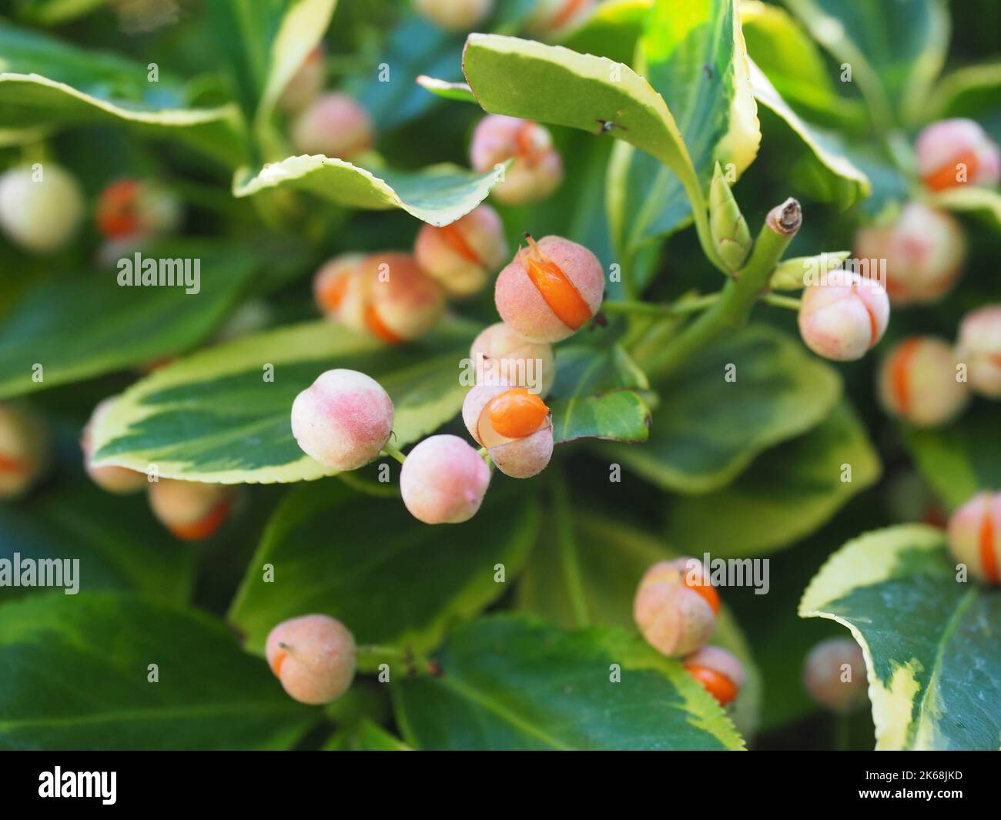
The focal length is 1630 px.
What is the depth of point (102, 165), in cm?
17.9
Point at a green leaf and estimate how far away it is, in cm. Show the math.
Location: (256, 410)
Endpoints: (94, 440), (467, 353)
Apparent span = sqrt((467 - 94)^2 + (440 - 353)^2) = 383 px
Real span ≈ 3.4 cm
Depth = focal length * real span / apparent span = 1630 * 3.4 / 383 = 14.5 cm
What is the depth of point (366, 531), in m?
0.149
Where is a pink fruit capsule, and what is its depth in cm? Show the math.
Location: (916, 253)
Endpoints: (854, 244), (963, 260)
Apparent span = sqrt((963 - 854)^2 + (260 - 244)^2) = 110 px
Real span ≈ 1.0 cm
Depth = focal length * real span / apparent span = 1630 * 1.0 / 110 = 14.8 cm
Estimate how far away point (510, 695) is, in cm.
13.9
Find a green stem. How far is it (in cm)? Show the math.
Location: (734, 292)
Endpoints: (663, 376), (801, 209)
Apparent span = sqrt((801 - 663)^2 + (376 - 209)^2) = 217 px
Real span ≈ 1.7 cm
Depth = focal length * real span / apparent span = 1630 * 1.7 / 217 = 12.8 cm
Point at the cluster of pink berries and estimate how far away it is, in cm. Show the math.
Location: (487, 407)
Endpoints: (330, 467), (604, 282)
Apparent span = sqrt((604 - 330)^2 + (467 - 282)^2) = 331 px
Real span ≈ 2.5 cm
Depth = focal length * real span / apparent span = 1630 * 2.5 / 331 = 12.3 cm
